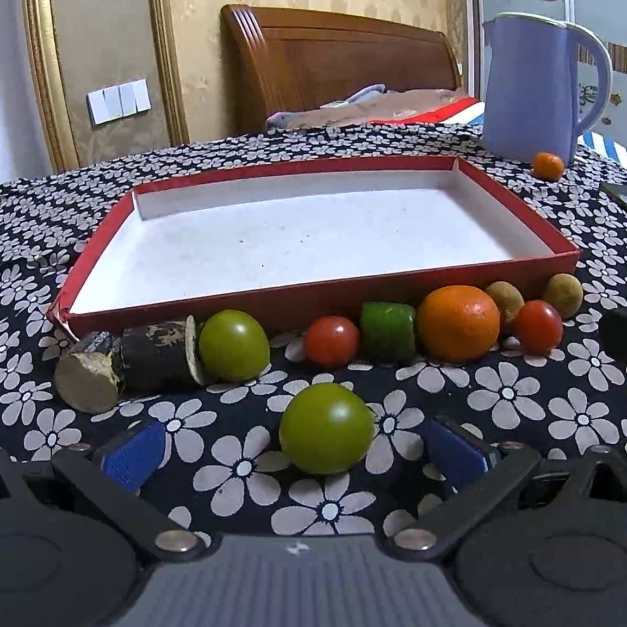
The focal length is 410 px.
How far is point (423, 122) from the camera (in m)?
1.268
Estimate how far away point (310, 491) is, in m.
0.141
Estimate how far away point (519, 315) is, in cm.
19.3
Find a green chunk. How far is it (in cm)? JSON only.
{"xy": [387, 331], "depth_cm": 19.1}
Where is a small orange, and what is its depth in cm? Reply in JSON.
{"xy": [547, 166], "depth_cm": 42.2}
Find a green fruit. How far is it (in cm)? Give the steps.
Position in the image: (234, 345)
Edge pixels: (221, 311), (245, 382)
Span in pixels = √((245 - 221)² + (382 - 311)²) = 75 px
True span ≈ 3.6 cm
Distance from the camera = focal length · true span / span in pixels = 410 · 3.6 / 75 = 19.7 cm
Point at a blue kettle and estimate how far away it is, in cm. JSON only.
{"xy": [537, 87], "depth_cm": 43.1}
